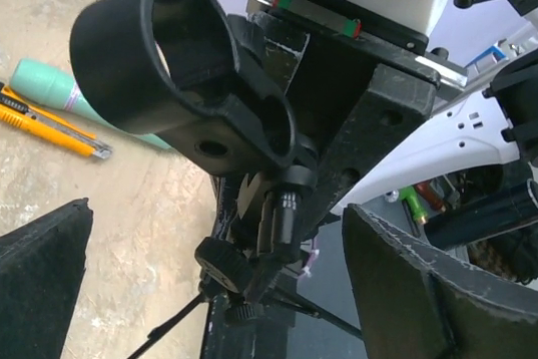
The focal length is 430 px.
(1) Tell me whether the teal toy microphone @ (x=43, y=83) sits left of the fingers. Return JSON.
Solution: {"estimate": true}
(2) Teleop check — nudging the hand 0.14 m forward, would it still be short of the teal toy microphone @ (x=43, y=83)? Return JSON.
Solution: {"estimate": true}
